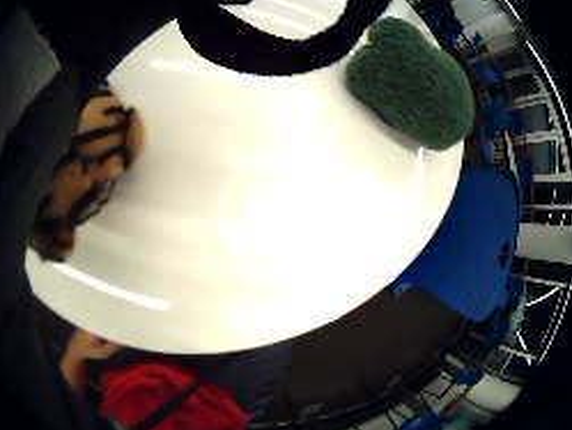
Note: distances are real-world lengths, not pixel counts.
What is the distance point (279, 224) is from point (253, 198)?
0.085ft

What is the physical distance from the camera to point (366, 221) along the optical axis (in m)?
0.151

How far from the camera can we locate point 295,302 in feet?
0.441

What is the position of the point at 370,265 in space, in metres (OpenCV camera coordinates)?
(0.082, 0.047, 0.155)

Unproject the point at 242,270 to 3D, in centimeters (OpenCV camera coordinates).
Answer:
(-3.1, 4.0, 12.0)

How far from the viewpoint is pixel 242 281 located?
121 mm

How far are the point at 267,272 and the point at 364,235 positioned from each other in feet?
0.300

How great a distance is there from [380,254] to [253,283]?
0.402 feet

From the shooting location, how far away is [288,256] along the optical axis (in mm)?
129

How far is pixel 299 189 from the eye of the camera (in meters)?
0.131

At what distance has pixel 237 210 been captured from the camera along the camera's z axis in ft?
0.383

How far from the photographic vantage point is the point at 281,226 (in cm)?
12.7

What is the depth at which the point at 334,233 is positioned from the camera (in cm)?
14.1

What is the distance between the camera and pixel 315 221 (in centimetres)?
13.5

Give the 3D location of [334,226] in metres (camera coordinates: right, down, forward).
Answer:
(0.040, 0.009, 0.141)
